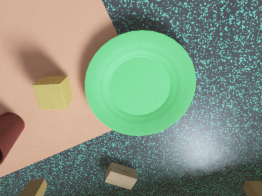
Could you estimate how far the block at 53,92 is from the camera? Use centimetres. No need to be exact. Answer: It's 30cm away.
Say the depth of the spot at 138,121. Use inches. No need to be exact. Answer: About 15in.
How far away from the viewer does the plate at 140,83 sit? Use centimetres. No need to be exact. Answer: That's 35cm.
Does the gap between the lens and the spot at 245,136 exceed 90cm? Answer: no
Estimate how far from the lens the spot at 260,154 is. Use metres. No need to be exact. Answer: It's about 0.44m away.
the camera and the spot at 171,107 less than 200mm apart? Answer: no
